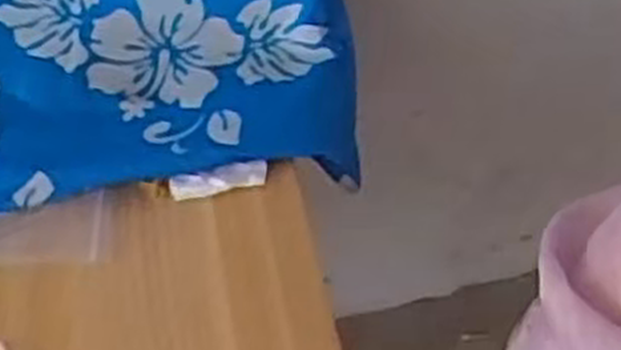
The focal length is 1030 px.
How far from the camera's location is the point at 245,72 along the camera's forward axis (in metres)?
0.64

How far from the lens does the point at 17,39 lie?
0.64 meters

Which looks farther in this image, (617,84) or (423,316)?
(423,316)

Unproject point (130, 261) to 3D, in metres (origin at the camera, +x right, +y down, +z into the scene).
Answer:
(-0.103, 0.049, 0.594)

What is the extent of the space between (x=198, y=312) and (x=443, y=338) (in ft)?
1.51

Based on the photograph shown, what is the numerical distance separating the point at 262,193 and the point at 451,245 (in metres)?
0.37

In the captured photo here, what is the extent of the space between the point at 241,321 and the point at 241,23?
183 mm

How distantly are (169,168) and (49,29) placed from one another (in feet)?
0.39

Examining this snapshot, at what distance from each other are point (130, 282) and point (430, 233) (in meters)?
0.39

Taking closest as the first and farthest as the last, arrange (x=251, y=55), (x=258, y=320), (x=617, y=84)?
(x=258, y=320) < (x=251, y=55) < (x=617, y=84)

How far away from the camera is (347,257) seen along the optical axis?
0.94 m

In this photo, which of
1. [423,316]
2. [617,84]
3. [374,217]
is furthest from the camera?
[423,316]

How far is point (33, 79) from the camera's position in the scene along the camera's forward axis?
0.63 metres

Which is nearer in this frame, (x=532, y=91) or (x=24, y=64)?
(x=24, y=64)

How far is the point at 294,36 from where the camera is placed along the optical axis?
2.075ft

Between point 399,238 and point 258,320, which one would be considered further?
point 399,238

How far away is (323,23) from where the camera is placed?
2.058ft

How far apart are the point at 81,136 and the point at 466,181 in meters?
0.36

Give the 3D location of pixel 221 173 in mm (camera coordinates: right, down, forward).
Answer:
(-53, -1, 608)

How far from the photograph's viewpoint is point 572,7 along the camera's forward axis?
2.298 feet

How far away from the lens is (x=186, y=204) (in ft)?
1.99

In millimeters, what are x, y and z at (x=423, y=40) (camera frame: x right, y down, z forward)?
(78, -93, 704)

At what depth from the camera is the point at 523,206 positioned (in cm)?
90.4
